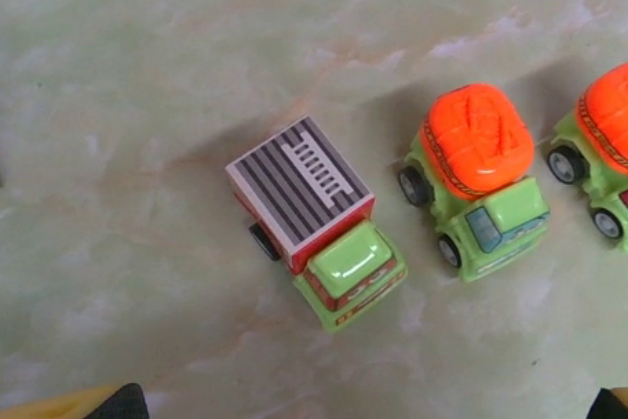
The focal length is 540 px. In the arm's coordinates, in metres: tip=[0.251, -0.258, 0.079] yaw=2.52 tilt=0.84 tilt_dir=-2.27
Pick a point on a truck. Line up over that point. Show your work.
Truck: at (310, 204)
Spot straight below the gripper: (350, 385)
Offset right in the picture ~ -0.012 m
Offset up in the picture ~ 0.041 m
Picture right, in the arm's axes = (cos(yaw), sin(yaw)) = (cos(2.52), sin(2.52)) = (-0.813, 0.582)
Picture up, in the arm's axes = (-sin(yaw), cos(yaw)) = (-0.582, -0.813)
Move = offset right * picture right + offset up * picture up = -0.012 * (-0.813, 0.582) + 0.041 * (-0.582, -0.813) = (-0.014, -0.040) m
Target = tip + move = (0.251, -0.258) + (-0.014, -0.040) = (0.237, -0.298) m
Distance to move = sqrt((-0.014)**2 + (-0.040)**2) = 0.042 m
Lined up to begin with (within 0.02 m)? 0.042 >= 0.02, so no
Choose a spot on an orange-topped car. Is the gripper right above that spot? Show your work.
Orange-topped car: at (621, 142)
Spot straight below the gripper: (350, 385)
Offset right in the picture ~ 0.072 m
Offset up in the picture ~ 0.065 m
Picture right, in the arm's axes = (cos(yaw), sin(yaw)) = (cos(2.52), sin(2.52)) = (-0.813, 0.582)
Picture up, in the arm's axes = (-sin(yaw), cos(yaw)) = (-0.582, -0.813)
Move = offset right * picture right + offset up * picture up = 0.072 * (-0.813, 0.582) + 0.065 * (-0.582, -0.813) = (-0.096, -0.011) m
Target = tip + move = (0.251, -0.258) + (-0.096, -0.011) = (0.155, -0.269) m
Distance to move = sqrt((-0.096)**2 + (-0.011)**2) = 0.097 m
Lined up (within 0.02 m)? 0.097 >= 0.02, so no
